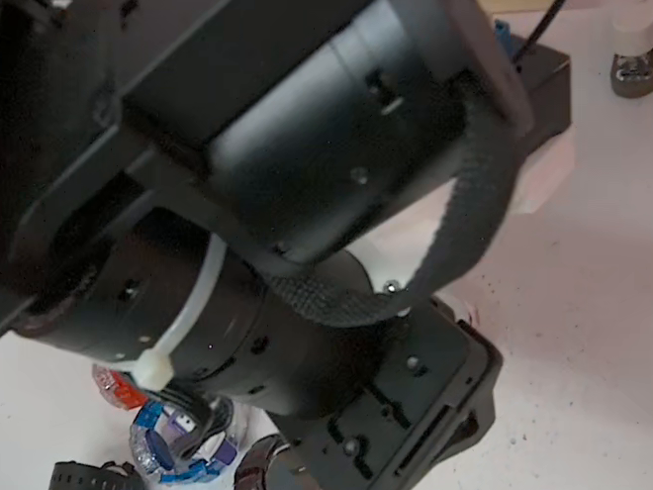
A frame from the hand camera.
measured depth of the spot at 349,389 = 23 cm
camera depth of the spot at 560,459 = 35 cm
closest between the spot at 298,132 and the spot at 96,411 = the spot at 298,132
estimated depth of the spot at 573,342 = 38 cm
